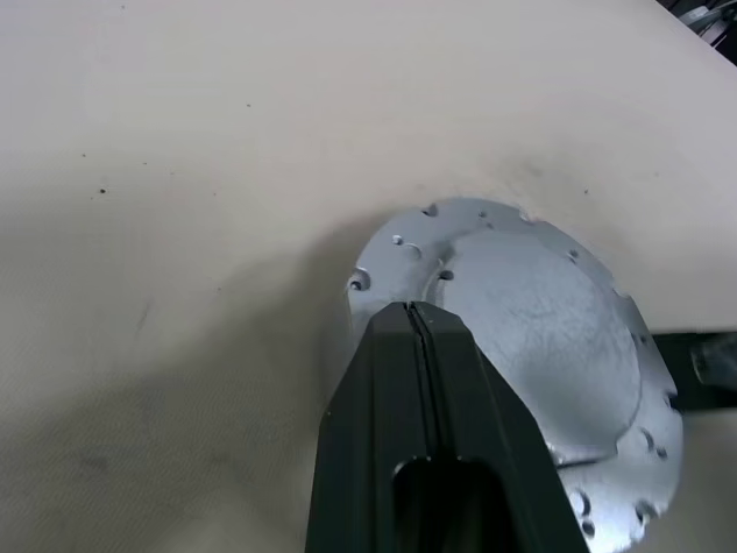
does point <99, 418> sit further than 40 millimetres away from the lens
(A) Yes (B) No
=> (A)
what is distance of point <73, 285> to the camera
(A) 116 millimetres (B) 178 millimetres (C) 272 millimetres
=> (A)
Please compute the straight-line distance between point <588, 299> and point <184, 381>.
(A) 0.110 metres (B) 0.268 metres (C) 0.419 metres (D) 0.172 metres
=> (A)
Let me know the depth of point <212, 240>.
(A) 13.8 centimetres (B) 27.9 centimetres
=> (A)
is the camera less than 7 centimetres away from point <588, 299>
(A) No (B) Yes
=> (A)
